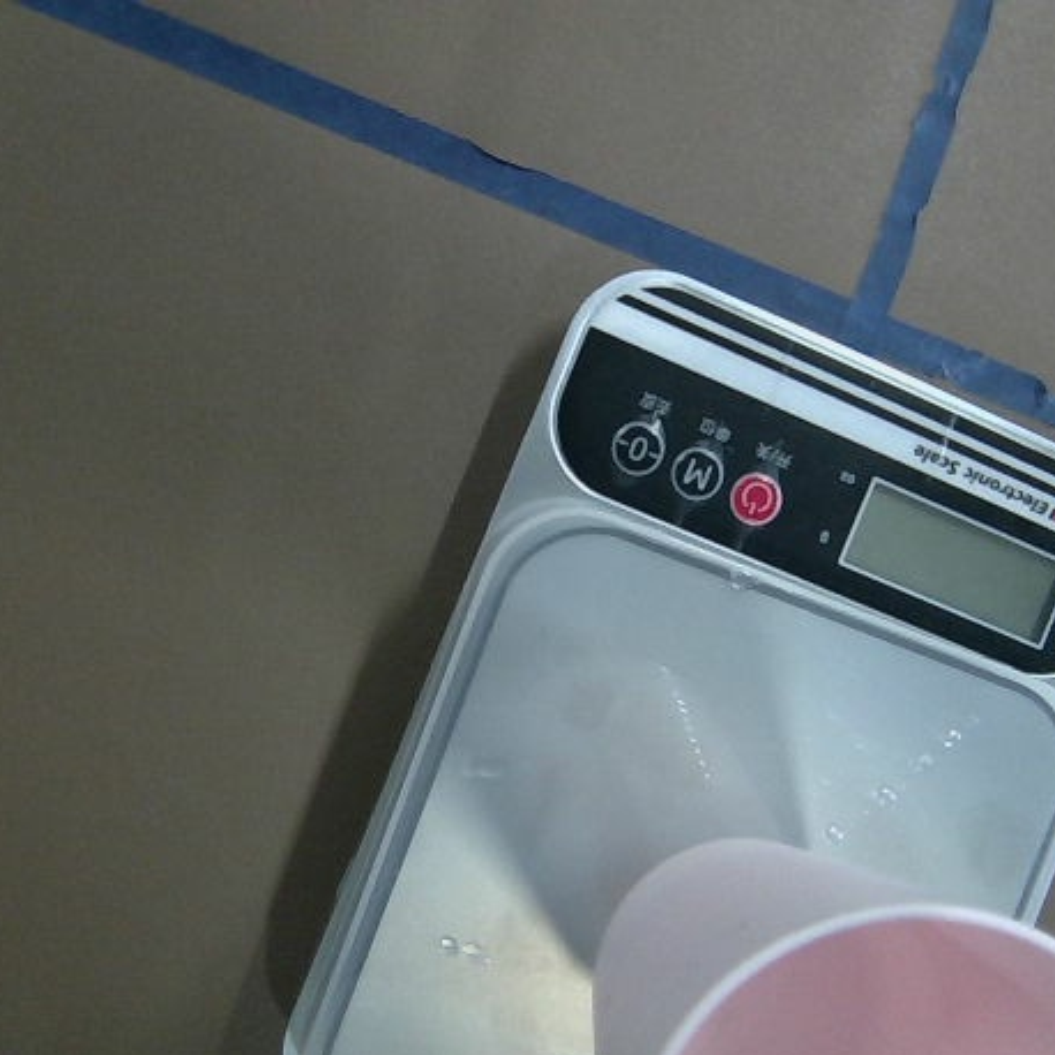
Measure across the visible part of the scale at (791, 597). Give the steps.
Real size ≈ 14.8 cm
Edge pixels: (433, 666), (1034, 912)
Size in the image = √((1034 - 433)² + (912 - 666)²) = 649 px
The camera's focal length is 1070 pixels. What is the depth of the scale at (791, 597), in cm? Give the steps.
Distance from the camera = focal length · real size / size in the image = 1070 · 14.8 / 649 = 24.4 cm
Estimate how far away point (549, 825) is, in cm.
22.9
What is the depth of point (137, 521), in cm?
24.4
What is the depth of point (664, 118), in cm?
25.1
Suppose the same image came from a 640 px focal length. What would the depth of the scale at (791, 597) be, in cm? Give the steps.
Distance from the camera = focal length · real size / size in the image = 640 · 14.8 / 649 = 14.6 cm
